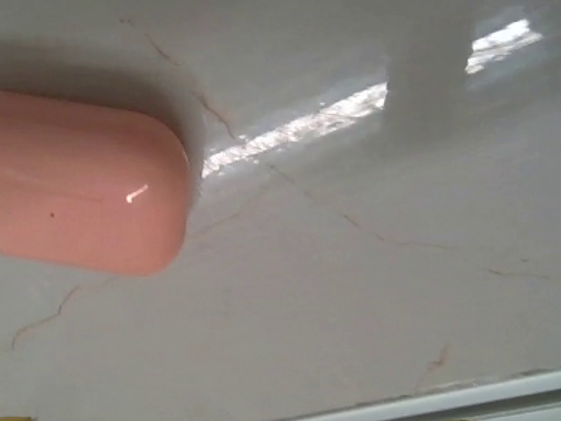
Query: Determine whether the closed salmon-pink pebble-shaped charging case at (65, 183) or the spot at (280, 202) is closer to the camera. Answer in a sentence.
Result: Depth-wise, of the closed salmon-pink pebble-shaped charging case at (65, 183) and the spot at (280, 202), the nearer is the closed salmon-pink pebble-shaped charging case at (65, 183).
Query: Give the depth of the spot at (240, 192) relative to the camera. Answer in centimetres. Answer in a sentence.
Result: The z-distance from the camera to the spot at (240, 192) is 14.1 centimetres.
Query: Give the depth of the spot at (382, 140) relative to the camera. Answer in centimetres. Answer in a sentence.
Result: The camera's distance to the spot at (382, 140) comes out to 13.0 centimetres.
Query: How far off is the spot at (493, 273) from whoever took this picture (centimetres)? Answer in a sentence.
Result: The spot at (493, 273) appears at a camera distance of 15.1 centimetres.
Query: camera to the spot at (549, 398) distance pls
Answer in centimetres. Answer in a sentence.
Result: The distance between the lens and the spot at (549, 398) is 18.3 centimetres.
Query: 6 centimetres — is the spot at (321, 107) closer than that to the camera? Answer yes or no.
Result: No.
Query: Less than 8.1 centimetres from the camera: is that where the spot at (4, 140) is? Answer yes or no.
Result: No.
